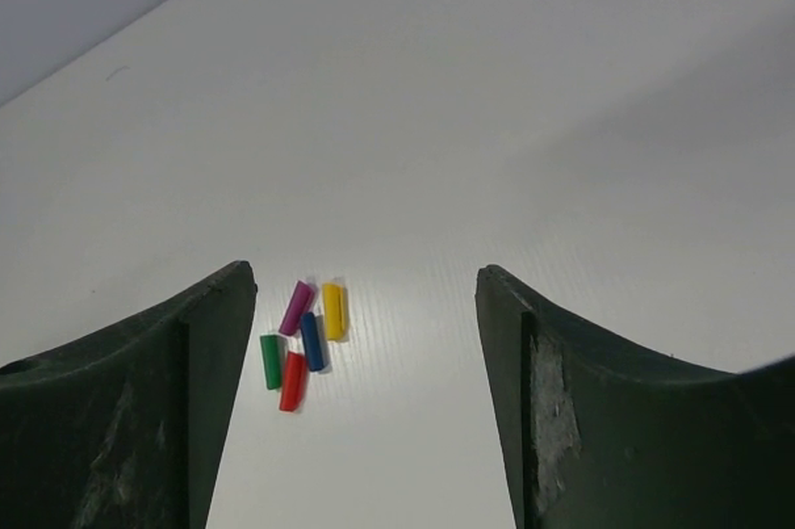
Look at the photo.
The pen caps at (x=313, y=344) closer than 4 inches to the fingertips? no
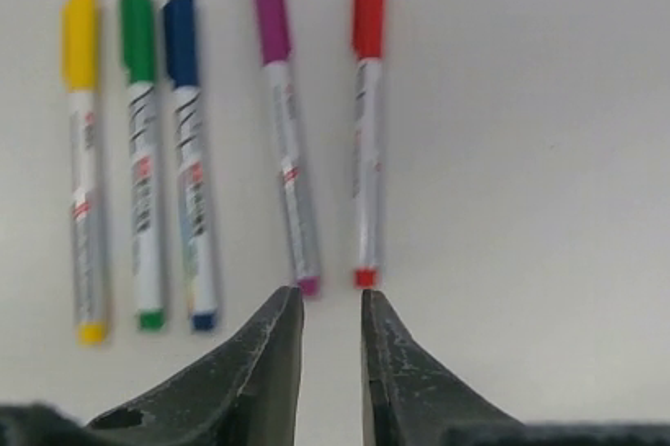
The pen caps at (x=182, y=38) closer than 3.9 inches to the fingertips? no
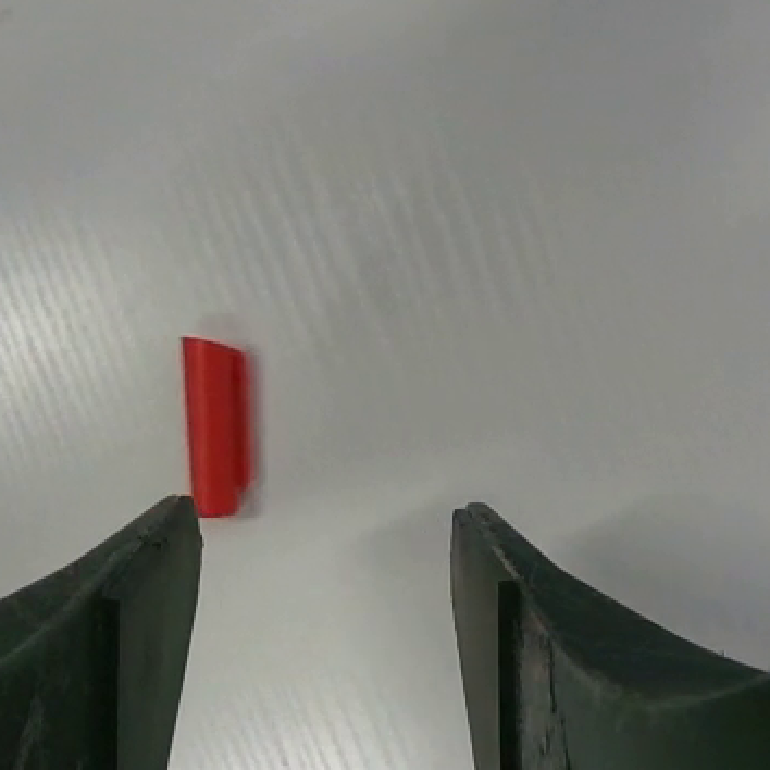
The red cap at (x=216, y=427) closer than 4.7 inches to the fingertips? yes
